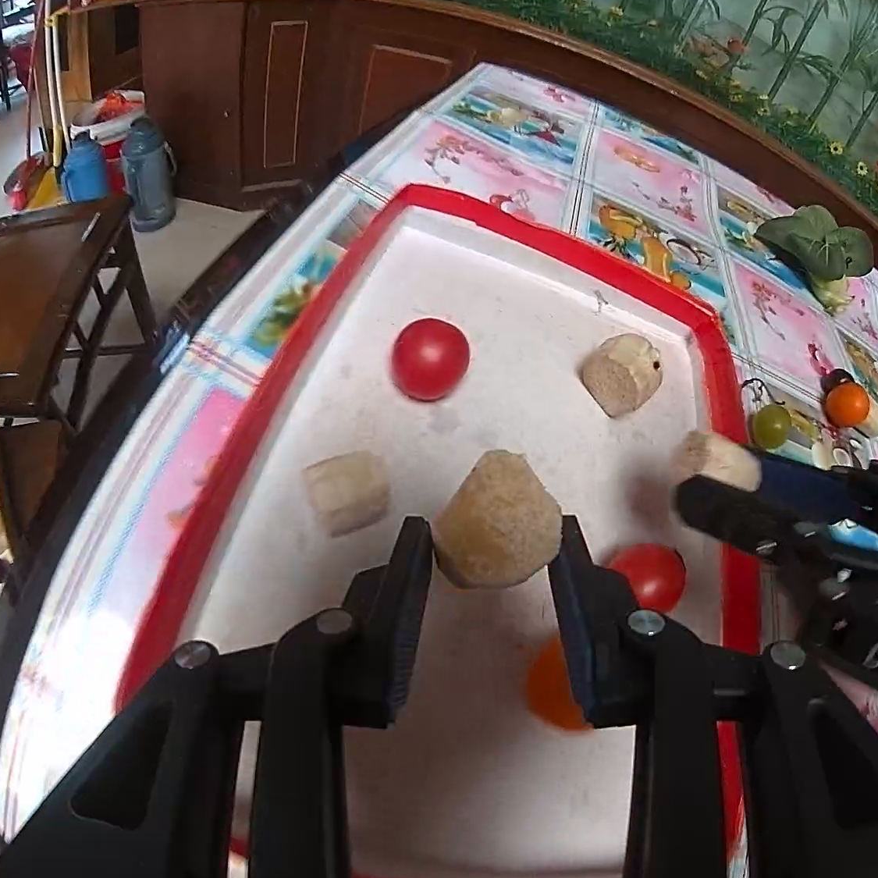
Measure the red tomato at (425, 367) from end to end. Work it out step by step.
Real size ≈ 3.3 cm
Edge pixels: (412, 398), (445, 321)
Apparent size = sqrt((445 - 412)^2 + (398 - 321)^2) = 84 px
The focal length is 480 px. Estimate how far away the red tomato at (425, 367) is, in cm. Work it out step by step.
Distance = focal length * real size / apparent size = 480 * 3.3 / 84 = 18.9 cm
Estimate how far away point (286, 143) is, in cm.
117.3
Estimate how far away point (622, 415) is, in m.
0.226
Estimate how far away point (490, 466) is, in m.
0.109
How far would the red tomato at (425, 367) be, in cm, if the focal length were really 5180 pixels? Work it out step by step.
Distance = focal length * real size / apparent size = 5180 * 3.3 / 84 = 203.5 cm
